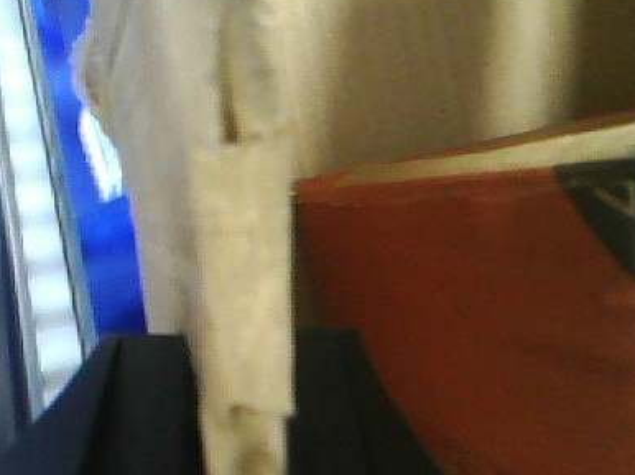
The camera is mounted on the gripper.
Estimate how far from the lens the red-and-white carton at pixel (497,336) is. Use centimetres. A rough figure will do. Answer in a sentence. The distance from the camera to the red-and-white carton at pixel (497,336) is 14 centimetres.
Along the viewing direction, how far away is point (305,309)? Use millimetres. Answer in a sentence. From the lens, point (305,309) is about 249 millimetres away.
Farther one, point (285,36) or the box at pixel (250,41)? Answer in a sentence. Depth comparison of point (285,36) and the box at pixel (250,41): the farther is point (285,36).
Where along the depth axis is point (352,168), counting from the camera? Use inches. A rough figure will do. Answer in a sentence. The camera sees point (352,168) at a depth of 10 inches.
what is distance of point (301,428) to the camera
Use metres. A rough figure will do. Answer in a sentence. Point (301,428) is at a depth of 0.08 metres.
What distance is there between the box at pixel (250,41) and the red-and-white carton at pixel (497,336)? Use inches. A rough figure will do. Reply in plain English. Straight-line distance, the box at pixel (250,41) to the red-and-white carton at pixel (497,336): 3 inches.
